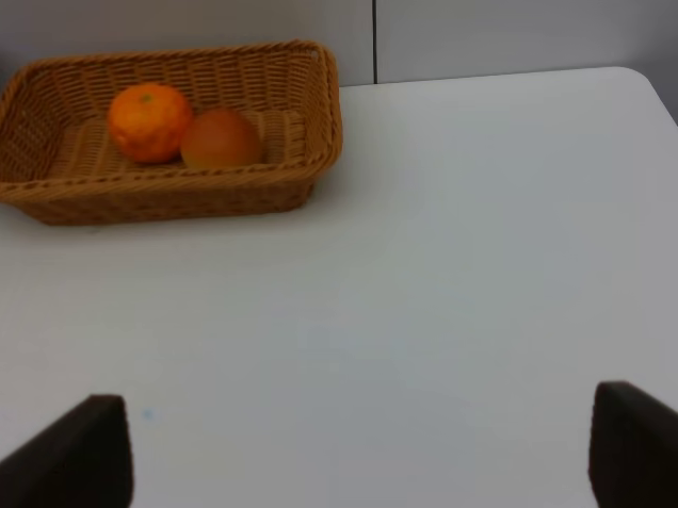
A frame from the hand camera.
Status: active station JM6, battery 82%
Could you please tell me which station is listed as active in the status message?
The active station is JM6.

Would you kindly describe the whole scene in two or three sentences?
A brown wicker basket sits at the back left of a white table, holding an orange fruit and a rounded orange-brown item side by side. The rest of the table is mostly empty. Two dark gripper fingers show at the lower corners, and a grey surface is behind the table.

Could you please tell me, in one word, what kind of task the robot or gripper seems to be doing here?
Picking

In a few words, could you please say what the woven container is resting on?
A white tabletop

Distance from the spot at [655, 300] to the tan basket at [159, 194]?
That's roughly 37.8 cm.

Which is closer to the camera if you compare the tan basket at [159, 194] and the spot at [612, 358]?
Pretty sure it's the spot at [612, 358].

